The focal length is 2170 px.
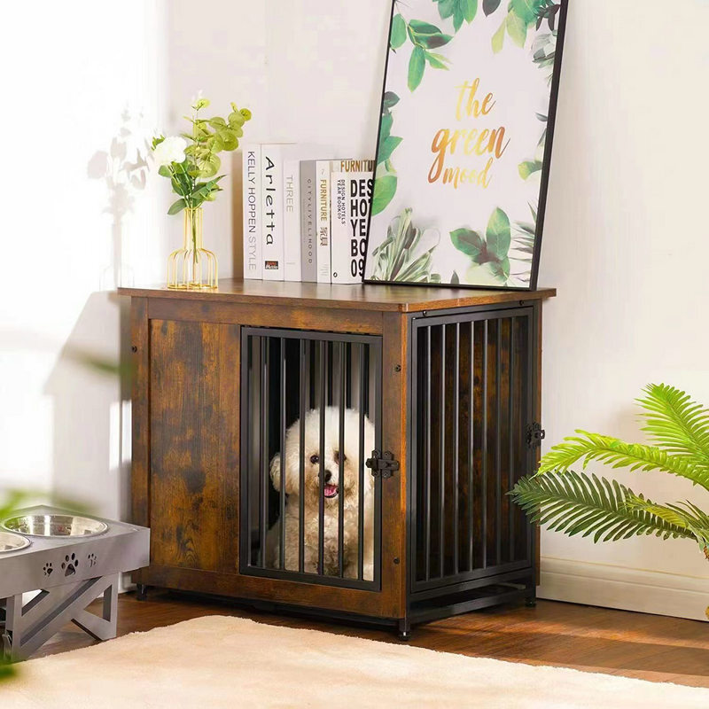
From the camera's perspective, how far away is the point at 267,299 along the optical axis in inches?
187

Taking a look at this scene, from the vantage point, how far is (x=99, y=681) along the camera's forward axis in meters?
4.00

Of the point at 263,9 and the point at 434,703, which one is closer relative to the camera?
the point at 434,703

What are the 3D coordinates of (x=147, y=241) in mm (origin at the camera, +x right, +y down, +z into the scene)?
(-508, -277, 5315)

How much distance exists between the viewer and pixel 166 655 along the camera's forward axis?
168 inches

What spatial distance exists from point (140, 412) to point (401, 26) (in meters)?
1.17

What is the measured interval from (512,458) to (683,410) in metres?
0.50

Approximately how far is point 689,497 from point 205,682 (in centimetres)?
141

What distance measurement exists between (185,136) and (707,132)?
4.21 ft

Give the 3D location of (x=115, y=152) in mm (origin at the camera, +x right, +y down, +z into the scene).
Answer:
(-567, -478, 5138)

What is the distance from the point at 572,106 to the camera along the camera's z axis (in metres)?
5.08

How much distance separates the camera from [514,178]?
5.03m

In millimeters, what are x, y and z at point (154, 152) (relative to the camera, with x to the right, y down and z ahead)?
(-466, -470, 5052)

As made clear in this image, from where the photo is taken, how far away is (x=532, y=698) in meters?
3.86

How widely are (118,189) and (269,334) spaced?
0.63m

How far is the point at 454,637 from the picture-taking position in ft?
15.2

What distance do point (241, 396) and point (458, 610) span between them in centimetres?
68

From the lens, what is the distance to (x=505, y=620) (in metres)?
4.90

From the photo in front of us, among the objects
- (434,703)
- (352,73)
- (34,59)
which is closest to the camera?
(434,703)

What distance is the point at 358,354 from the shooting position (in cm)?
541

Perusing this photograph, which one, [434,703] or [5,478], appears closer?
[434,703]

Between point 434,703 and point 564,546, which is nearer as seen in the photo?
point 434,703

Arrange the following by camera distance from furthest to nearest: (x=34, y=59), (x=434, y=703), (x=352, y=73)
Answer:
(x=352, y=73), (x=34, y=59), (x=434, y=703)
